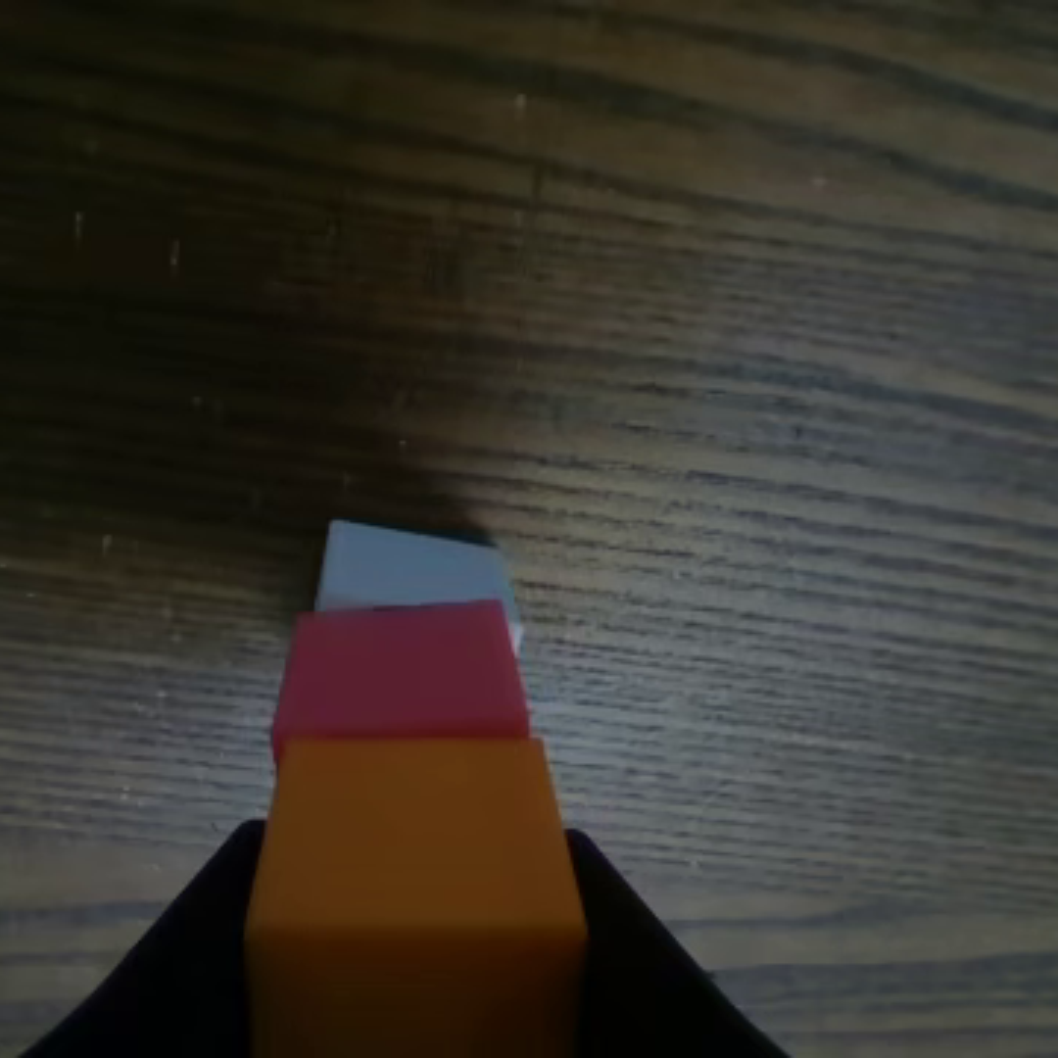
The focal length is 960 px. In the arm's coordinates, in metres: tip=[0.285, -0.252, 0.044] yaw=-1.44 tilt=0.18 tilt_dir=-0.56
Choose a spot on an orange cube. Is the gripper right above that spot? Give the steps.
Orange cube: pixel (415, 912)
Spot straight below the gripper: (384, 646)
Offset right in the image ≈ 0.000 m
Offset up in the image ≈ 0.014 m (measured parallel to the ground, though from here the point appears below the landing spot)
Image right, in the arm's axes = (cos(yaw), sin(yaw)) = (cos(-1.44), sin(-1.44)) = (0.130, -0.991)
Image up, in the arm's axes = (-sin(yaw), cos(yaw)) = (0.991, 0.130)
Move = offset right * image right + offset up * image up = 0.000 * (0.130, -0.991) + 0.014 * (0.991, 0.130) = (0.014, 0.002) m
New position = tip + move = (0.285, -0.252) + (0.014, 0.002) = (0.299, -0.250) m
Distance to move = sqrt(0.014^2 + 0.002^2) = 0.014 m
Lined up (within 0.02 m)? 0.014 < 0.02, so yes
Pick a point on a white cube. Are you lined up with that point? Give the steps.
White cube: pixel (415, 568)
Spot straight below the gripper: (384, 646)
Offset right in the image ≈ 0.004 m
Offset up in the image ≈ 0.016 m
Image right, in the arm's axes = (cos(yaw), sin(yaw)) = (cos(-1.44), sin(-1.44)) = (0.130, -0.991)
Image up, in the arm's axes = (-sin(yaw), cos(yaw)) = (0.991, 0.130)
Move = offset right * image right + offset up * image up = 0.004 * (0.130, -0.991) + 0.016 * (0.991, 0.130) = (0.016, -0.002) m
New position = tip + move = (0.285, -0.252) + (0.016, -0.002) = (0.301, -0.254) m
Distance to move = sqrt(0.016^2 + (-0.002)^2) = 0.016 m
Lined up (within 0.02 m)? 0.016 < 0.02, so yes
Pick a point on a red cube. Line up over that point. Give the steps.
Red cube: pixel (398, 677)
Spot straight below the gripper: (384, 646)
Offset right in the image ≈ 0.000 m
Offset up in the image ≈ 0.017 m (measured parallel to the ground, though from here the point appears below the landing spot)
Image right, in the arm's axes = (cos(yaw), sin(yaw)) = (cos(-1.44), sin(-1.44)) = (0.130, -0.991)
Image up, in the arm's axes = (-sin(yaw), cos(yaw)) = (0.991, 0.130)
Move = offset right * image right + offset up * image up = 0.000 * (0.130, -0.991) + 0.017 * (0.991, 0.130) = (0.017, 0.002) m
New position = tip + move = (0.285, -0.252) + (0.017, 0.002) = (0.302, -0.250) m
Distance to move = sqrt(0.017^2 + 0.002^2) = 0.017 m
Already lined up (within 0.02 m)? 0.017 < 0.02, so yes
